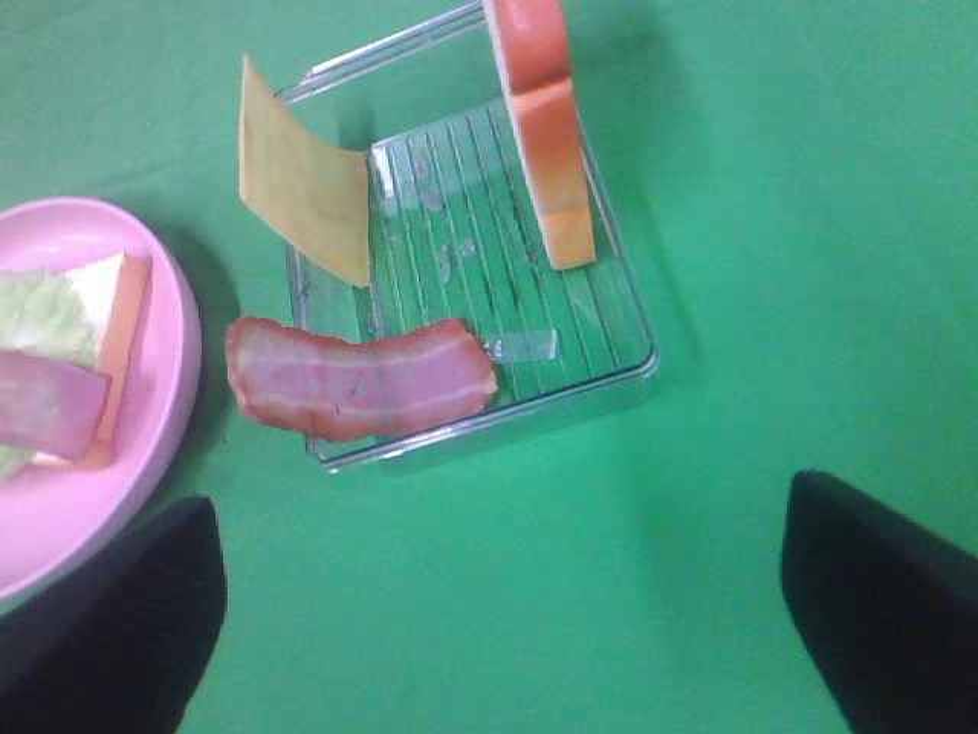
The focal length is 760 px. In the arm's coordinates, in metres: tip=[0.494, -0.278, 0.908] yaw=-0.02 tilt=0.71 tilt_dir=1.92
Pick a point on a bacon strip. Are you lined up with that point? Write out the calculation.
Bacon strip: pixel (321, 386)
Spot straight below the gripper: (618, 554)
Gap right in the picture ≈ -0.106 m
Gap up in the picture ≈ 0.062 m
Picture right, in the arm's axes = (cos(yaw), sin(yaw)) = (cos(-0.02), sin(-0.02)) = (1.000, -0.020)
Picture up, in the arm's axes = (-sin(yaw), cos(yaw)) = (0.020, 1.000)
Move = gap right × picture right + gap up × picture up = -0.106 × (1.000, -0.020) + 0.062 × (0.020, 1.000) = (-0.105, 0.064) m
Target = tip + move = (0.494, -0.278) + (-0.105, 0.064) = (0.389, -0.214) m
Length of the move = √((-0.105)² + 0.064²) = 0.123 m
Lined up (within 0.02 m)? 0.123 ≥ 0.02, so no
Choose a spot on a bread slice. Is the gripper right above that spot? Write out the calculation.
Bread slice: pixel (527, 29)
Spot straight below the gripper: (618, 554)
Gap right in the picture ≈ -0.008 m
Gap up in the picture ≈ 0.150 m
Picture right, in the arm's axes = (cos(yaw), sin(yaw)) = (cos(-0.02), sin(-0.02)) = (1.000, -0.020)
Picture up, in the arm's axes = (-sin(yaw), cos(yaw)) = (0.020, 1.000)
Move = gap right × picture right + gap up × picture up = -0.008 × (1.000, -0.020) + 0.150 × (0.020, 1.000) = (-0.005, 0.150) m
Target = tip + move = (0.494, -0.278) + (-0.005, 0.150) = (0.489, -0.128) m
Length of the move = √((-0.005)² + 0.150²) = 0.150 m
Lined up (within 0.02 m)? 0.150 ≥ 0.02, so no
